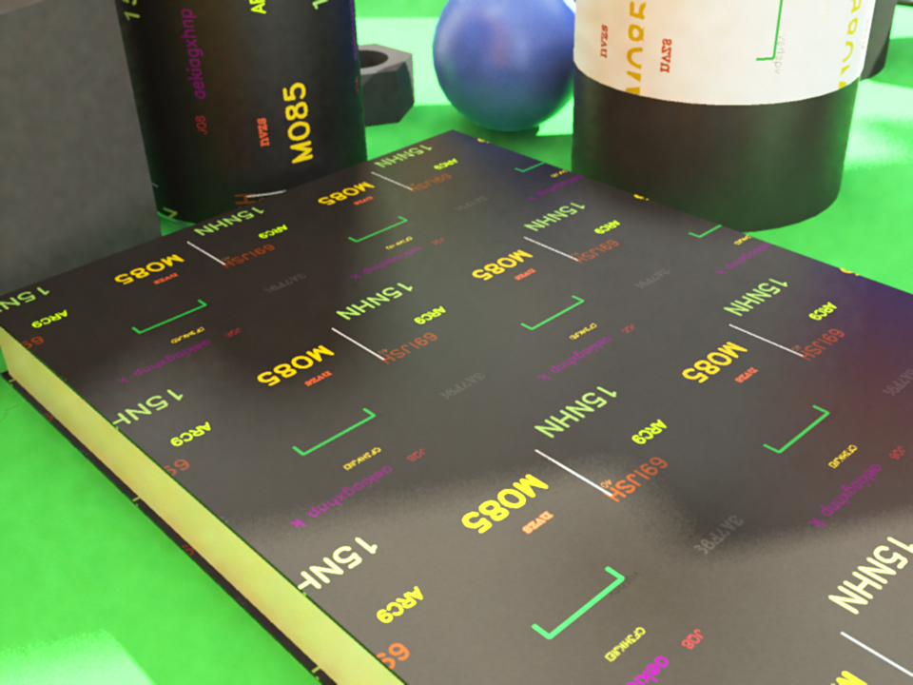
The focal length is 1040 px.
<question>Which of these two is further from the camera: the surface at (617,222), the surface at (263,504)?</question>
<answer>surface at (617,222)</answer>
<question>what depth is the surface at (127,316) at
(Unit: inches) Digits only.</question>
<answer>9.4</answer>
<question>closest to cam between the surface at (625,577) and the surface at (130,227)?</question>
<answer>surface at (625,577)</answer>
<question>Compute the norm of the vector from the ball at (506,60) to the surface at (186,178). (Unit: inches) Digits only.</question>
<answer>4.5</answer>
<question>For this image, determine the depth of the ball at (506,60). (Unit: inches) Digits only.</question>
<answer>13.8</answer>
